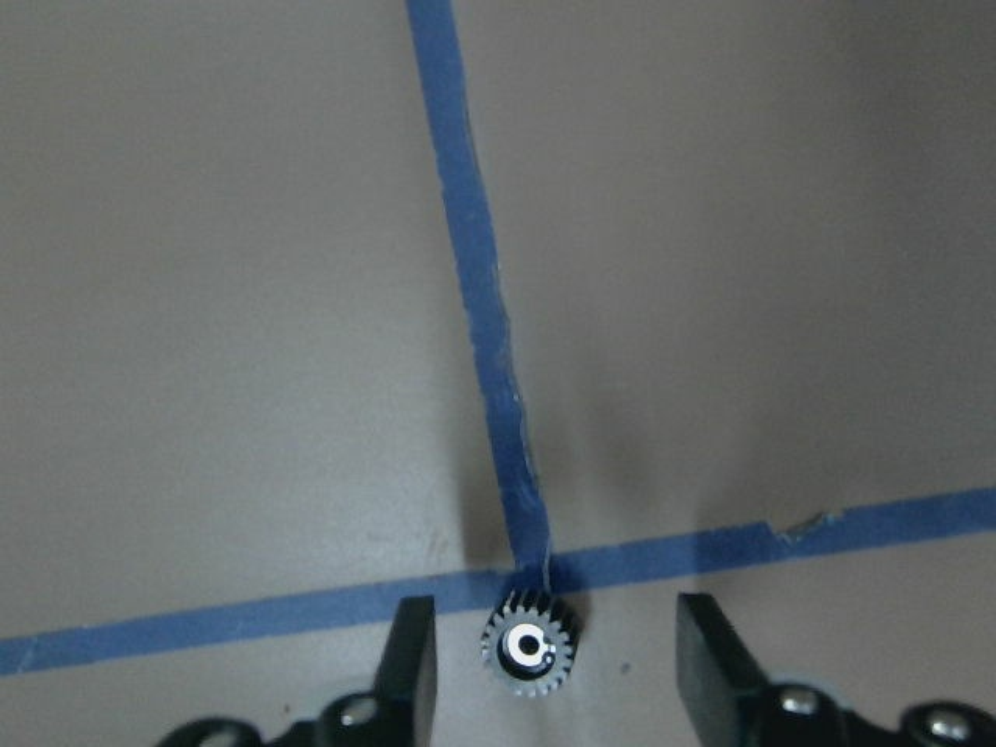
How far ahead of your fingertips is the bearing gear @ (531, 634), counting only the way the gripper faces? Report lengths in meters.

0.007 meters

